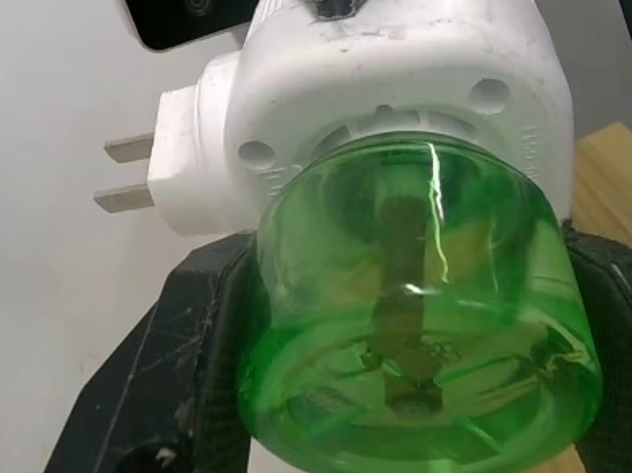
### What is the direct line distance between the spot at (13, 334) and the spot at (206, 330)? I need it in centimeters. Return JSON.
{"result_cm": 20.5}

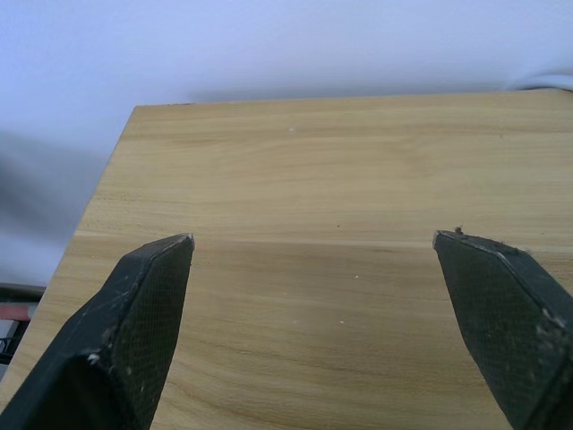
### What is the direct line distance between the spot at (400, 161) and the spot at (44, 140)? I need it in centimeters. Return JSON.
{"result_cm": 38.8}

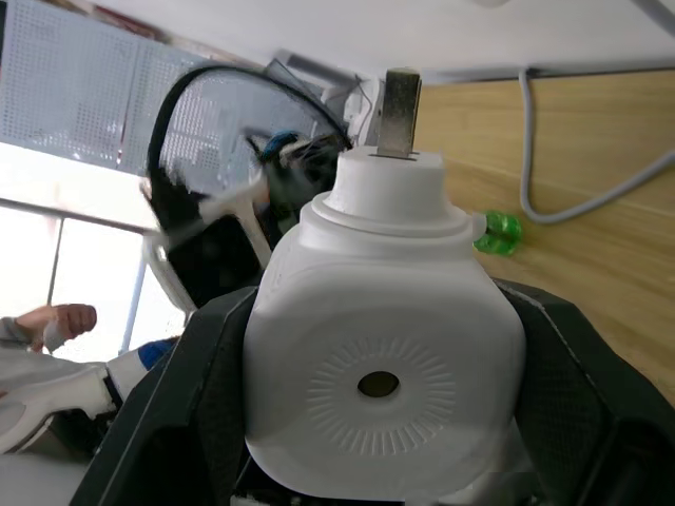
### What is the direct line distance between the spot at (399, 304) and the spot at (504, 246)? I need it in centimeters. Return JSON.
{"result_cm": 36.8}

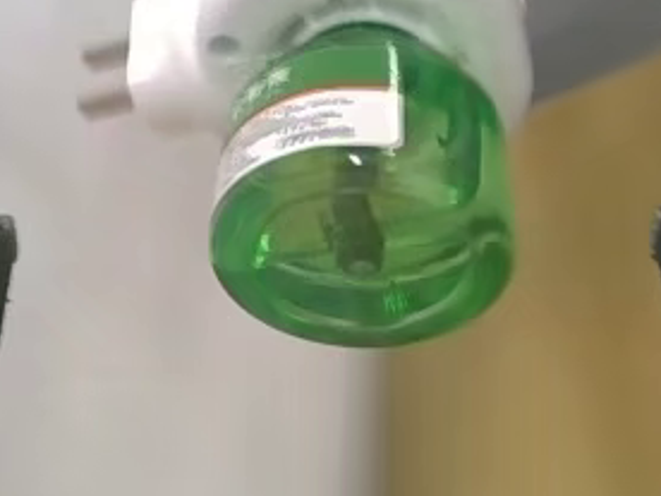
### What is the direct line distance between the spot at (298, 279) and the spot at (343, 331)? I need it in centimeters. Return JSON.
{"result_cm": 1.2}

